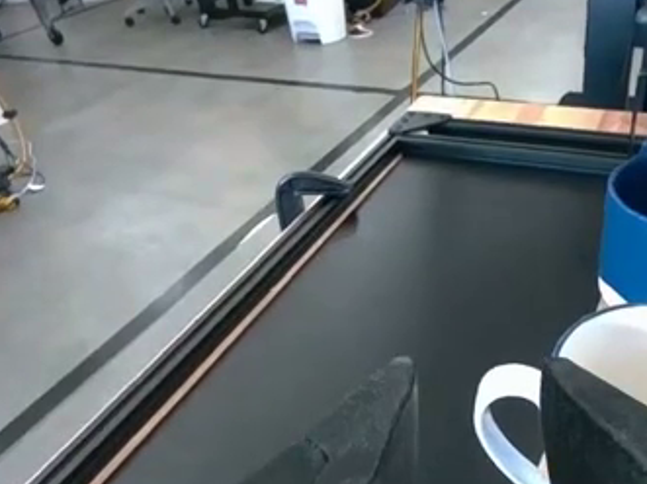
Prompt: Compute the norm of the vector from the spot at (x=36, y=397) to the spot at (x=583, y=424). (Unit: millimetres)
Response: My estimate is 1965 mm.

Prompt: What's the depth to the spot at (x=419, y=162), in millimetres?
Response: Roughly 720 mm from the viewpoint.

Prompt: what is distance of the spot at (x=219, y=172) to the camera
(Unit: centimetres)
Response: Close to 284.0 cm.

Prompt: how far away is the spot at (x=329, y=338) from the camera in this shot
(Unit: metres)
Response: It's about 0.494 m away.

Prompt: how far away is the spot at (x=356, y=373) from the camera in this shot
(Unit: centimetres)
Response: It's about 45.5 cm away.

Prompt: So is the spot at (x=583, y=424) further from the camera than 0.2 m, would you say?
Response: no

